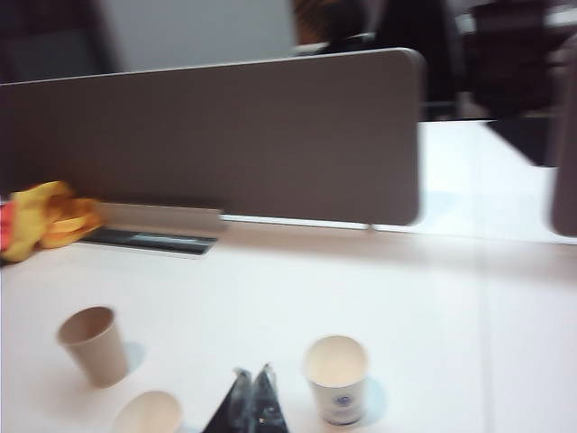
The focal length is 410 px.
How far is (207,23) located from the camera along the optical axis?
2.279 meters

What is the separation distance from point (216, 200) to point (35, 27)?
177.2 cm

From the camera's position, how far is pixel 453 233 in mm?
786

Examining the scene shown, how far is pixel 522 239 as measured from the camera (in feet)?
2.424

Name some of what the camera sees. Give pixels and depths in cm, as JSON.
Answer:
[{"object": "white cup", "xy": [335, 378], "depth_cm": 49.7}]

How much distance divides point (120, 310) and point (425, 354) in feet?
1.649

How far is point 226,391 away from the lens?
0.537m

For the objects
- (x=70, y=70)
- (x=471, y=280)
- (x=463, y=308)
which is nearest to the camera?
(x=463, y=308)

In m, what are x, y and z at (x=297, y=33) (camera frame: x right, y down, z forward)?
(0.028, -1.184, 2.686)

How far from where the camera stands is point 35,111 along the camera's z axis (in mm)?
938

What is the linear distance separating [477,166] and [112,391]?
0.924 m

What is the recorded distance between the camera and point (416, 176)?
720 millimetres

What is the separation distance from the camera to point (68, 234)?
37.77 inches

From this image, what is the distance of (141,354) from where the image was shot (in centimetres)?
61.5

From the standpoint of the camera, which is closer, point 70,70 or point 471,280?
point 471,280

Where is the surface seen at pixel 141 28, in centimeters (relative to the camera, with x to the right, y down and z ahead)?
(-80.9, -99.0, 218.5)

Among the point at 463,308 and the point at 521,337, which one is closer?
the point at 521,337

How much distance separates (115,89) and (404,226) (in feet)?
2.114
